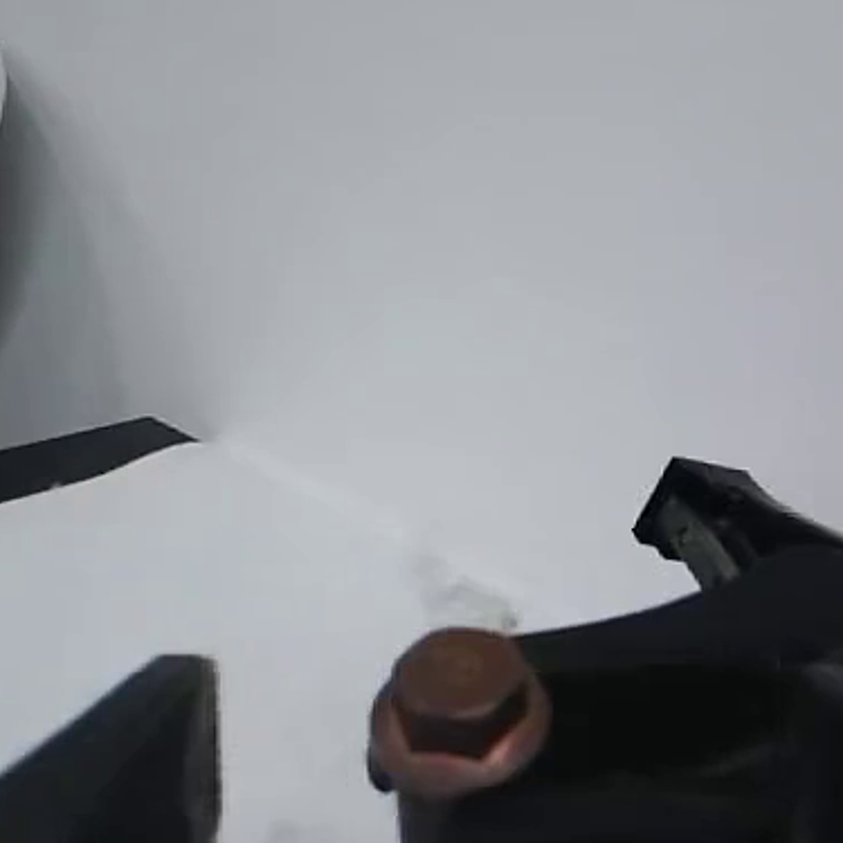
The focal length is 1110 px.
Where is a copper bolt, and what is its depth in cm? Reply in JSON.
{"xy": [459, 715], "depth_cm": 12.1}
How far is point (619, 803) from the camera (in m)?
0.121
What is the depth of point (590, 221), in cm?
70.5
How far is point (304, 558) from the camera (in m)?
0.725
